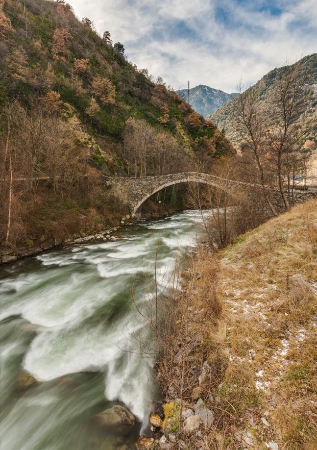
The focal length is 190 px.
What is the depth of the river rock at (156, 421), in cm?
355.1
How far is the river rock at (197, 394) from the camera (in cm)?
350.0
